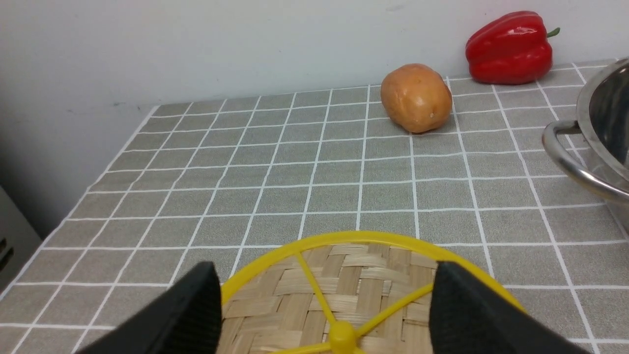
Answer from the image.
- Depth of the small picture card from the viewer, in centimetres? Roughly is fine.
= not in this picture
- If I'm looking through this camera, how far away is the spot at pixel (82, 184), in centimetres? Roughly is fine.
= 79
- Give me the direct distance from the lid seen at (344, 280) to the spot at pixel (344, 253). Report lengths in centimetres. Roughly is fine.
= 3
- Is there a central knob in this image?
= yep
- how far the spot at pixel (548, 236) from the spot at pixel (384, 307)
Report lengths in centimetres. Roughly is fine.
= 16
